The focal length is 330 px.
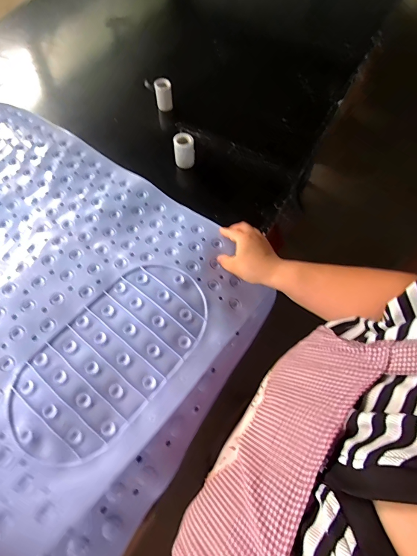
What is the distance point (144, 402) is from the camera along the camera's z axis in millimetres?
478

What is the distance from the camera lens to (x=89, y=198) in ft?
2.224

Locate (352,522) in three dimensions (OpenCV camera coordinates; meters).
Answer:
(0.085, 0.145, 0.196)

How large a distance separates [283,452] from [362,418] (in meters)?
0.073

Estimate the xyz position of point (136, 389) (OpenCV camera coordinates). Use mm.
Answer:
(-105, 164, 485)

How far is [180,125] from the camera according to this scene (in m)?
0.892

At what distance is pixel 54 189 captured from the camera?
688 millimetres

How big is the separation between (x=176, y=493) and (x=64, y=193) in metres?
0.993

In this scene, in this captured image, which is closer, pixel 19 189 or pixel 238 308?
pixel 238 308

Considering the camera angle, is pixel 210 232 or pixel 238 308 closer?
pixel 238 308

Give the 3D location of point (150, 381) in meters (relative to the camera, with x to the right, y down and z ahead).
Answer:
(-0.086, 0.155, 0.492)

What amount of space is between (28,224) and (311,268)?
52.9 centimetres

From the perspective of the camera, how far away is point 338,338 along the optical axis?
33.0cm

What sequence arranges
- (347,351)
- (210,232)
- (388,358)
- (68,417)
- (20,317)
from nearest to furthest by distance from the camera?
(388,358) → (347,351) → (68,417) → (20,317) → (210,232)

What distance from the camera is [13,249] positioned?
0.607 meters

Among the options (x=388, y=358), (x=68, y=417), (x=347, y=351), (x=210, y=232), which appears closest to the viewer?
(x=388, y=358)

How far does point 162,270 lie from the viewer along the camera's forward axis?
0.574 meters

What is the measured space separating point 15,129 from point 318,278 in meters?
0.784

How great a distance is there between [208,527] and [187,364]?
0.804 ft

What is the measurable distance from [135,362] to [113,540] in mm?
234

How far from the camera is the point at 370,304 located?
1.513 feet

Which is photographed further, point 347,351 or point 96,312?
point 96,312

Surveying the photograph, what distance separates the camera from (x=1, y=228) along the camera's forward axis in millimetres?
639
